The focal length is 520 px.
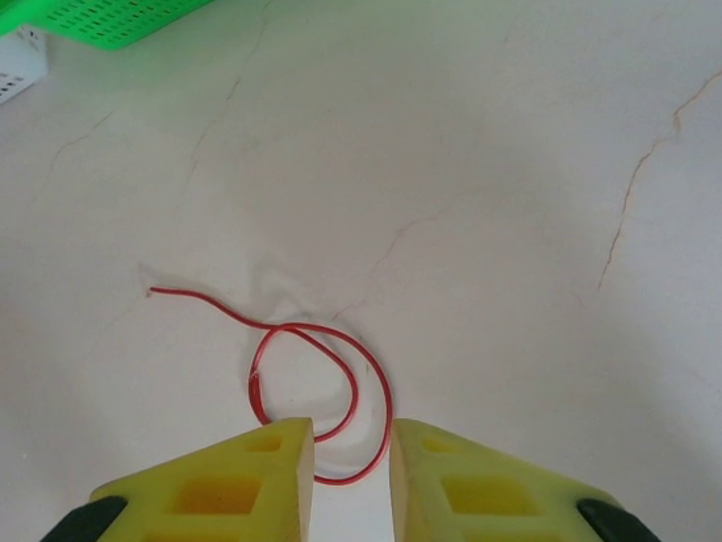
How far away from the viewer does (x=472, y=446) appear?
0.081 meters

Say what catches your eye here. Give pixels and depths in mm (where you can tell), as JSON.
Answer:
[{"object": "pale table", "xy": [520, 142], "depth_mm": 262}, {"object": "red cable", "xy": [314, 328]}]

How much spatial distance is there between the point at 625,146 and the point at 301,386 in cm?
20.7

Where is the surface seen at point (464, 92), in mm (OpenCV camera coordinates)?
(56, -96, 278)

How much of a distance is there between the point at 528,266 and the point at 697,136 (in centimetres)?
9.2

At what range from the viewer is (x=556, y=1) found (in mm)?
263

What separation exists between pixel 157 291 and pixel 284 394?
12.4cm

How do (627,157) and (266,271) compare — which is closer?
(627,157)

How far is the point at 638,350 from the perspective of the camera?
0.228 metres

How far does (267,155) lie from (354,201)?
7.3cm

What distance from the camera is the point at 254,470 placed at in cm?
7.2

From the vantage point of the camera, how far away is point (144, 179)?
1.230 feet

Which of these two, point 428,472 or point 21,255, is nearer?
point 428,472

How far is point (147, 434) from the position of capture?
1.118ft

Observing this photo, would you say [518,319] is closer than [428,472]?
No

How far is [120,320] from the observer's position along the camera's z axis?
0.366m

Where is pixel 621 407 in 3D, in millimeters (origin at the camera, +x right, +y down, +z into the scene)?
(113, 59, 229)

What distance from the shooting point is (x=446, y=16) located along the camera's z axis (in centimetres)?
28.8
